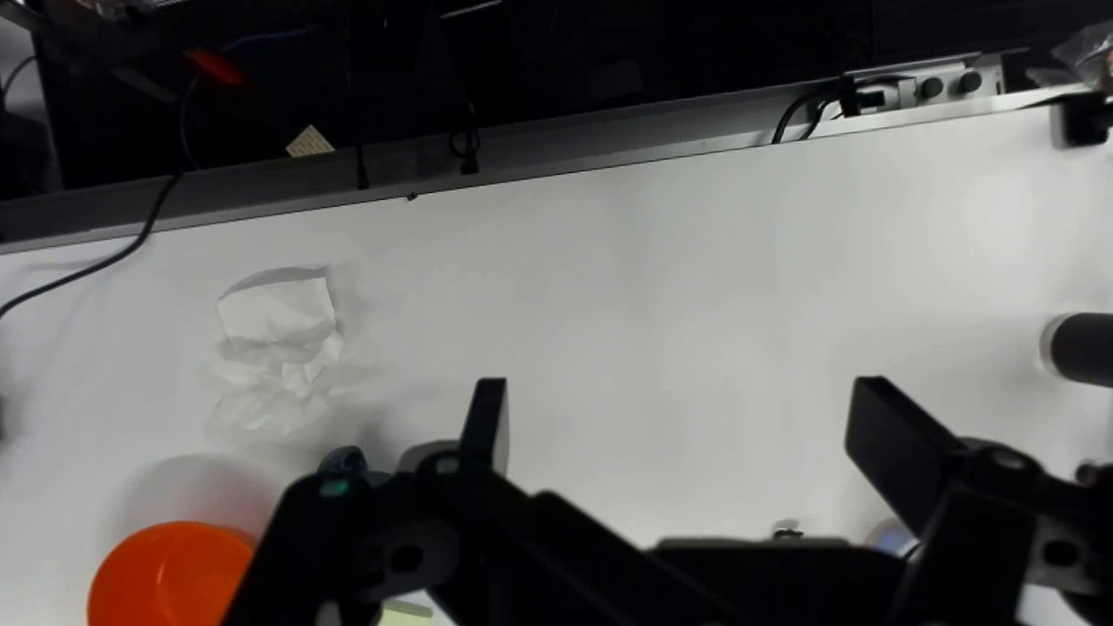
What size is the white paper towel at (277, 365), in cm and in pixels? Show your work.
Physical size ≈ 17.1 cm
Edges: (275, 437), (281, 269)
Apparent size = √((281 − 275)² + (437 − 269)²) = 168 px
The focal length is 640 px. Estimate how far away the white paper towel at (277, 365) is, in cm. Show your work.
Distance = focal length × physical size / apparent size = 640 × 17.1 / 168 = 65.1 cm
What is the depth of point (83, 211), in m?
0.931
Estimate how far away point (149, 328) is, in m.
0.645
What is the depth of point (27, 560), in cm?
65.8
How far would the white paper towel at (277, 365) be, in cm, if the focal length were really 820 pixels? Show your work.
Distance = focal length × physical size / apparent size = 820 × 17.1 / 168 = 83.5 cm
